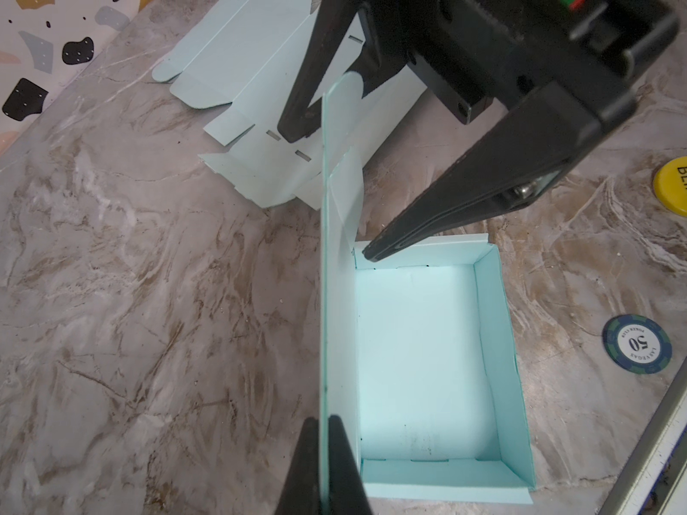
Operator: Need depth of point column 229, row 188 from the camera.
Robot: ~30.6 centimeters
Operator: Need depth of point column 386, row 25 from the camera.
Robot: ~14.0 centimeters
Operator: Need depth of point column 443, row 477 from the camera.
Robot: ~18.9 centimeters
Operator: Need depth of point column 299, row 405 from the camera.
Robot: ~23.5 centimeters
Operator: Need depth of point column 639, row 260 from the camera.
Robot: ~24.6 centimeters
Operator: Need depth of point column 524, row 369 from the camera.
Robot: ~22.9 centimeters
